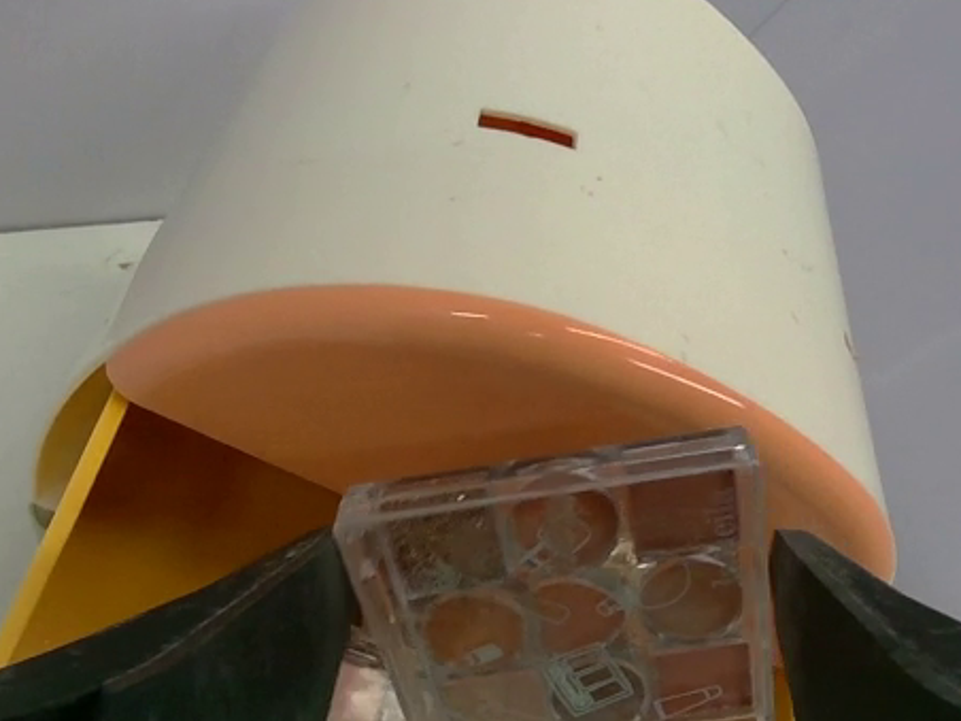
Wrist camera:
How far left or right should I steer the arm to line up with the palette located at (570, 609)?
right 2 millimeters
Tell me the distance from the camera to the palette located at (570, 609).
147 millimeters
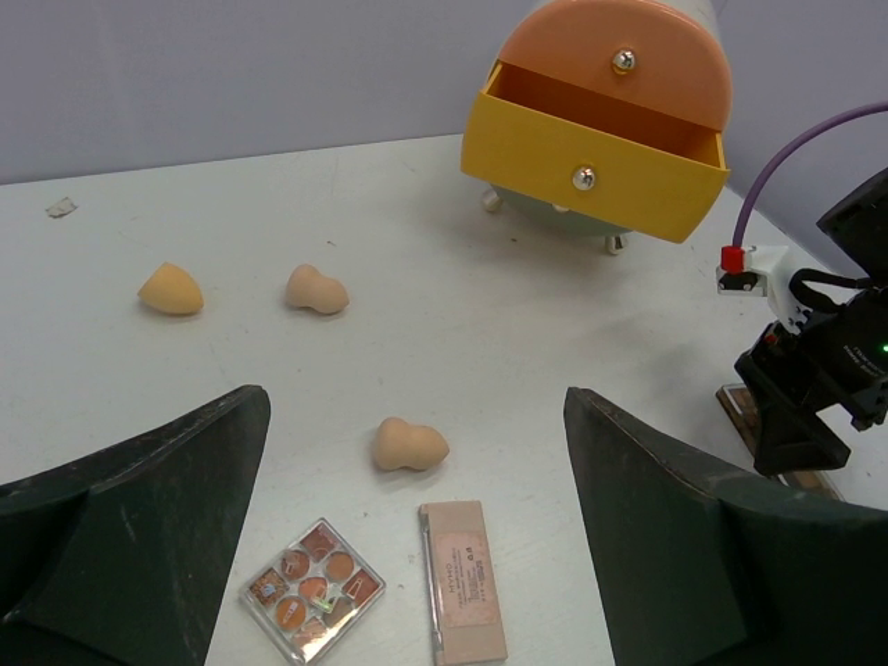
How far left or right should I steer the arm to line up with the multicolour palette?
left 76 millimeters
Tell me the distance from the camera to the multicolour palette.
348 millimeters
